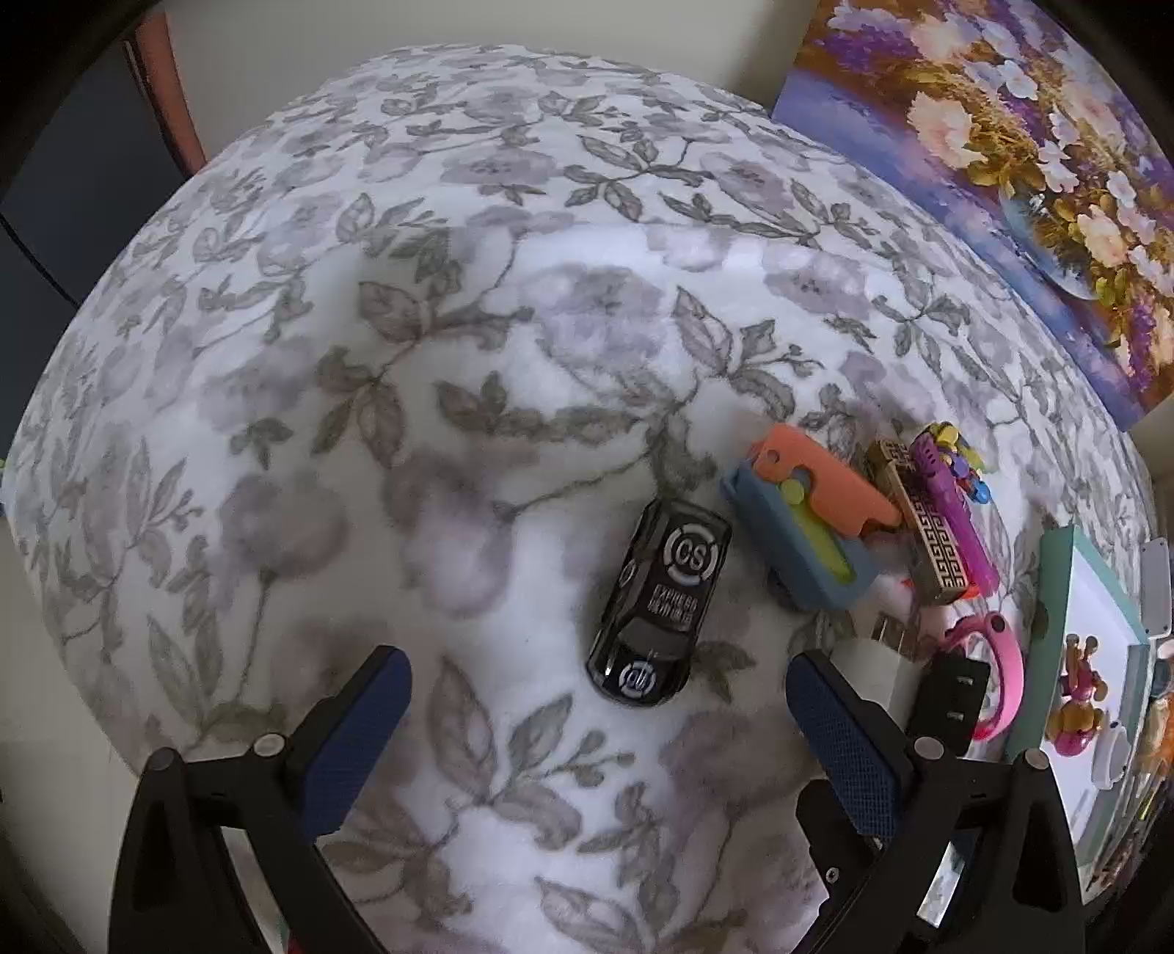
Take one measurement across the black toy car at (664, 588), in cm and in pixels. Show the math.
Actual size ≈ 6.8 cm
Edge pixels: (625, 706), (693, 504)
Size in pixels = sqrt((693 - 625)^2 + (706 - 504)^2) = 213 px
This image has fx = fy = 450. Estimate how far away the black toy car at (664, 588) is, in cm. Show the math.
Distance from the camera = focal length * actual size / size in pixels = 450 * 6.8 / 213 = 14.4 cm
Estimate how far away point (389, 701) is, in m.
0.094
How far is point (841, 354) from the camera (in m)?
0.197
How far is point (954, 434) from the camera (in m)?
0.157
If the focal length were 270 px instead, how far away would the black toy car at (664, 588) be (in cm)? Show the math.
Distance from the camera = focal length * actual size / size in pixels = 270 * 6.8 / 213 = 8.6 cm
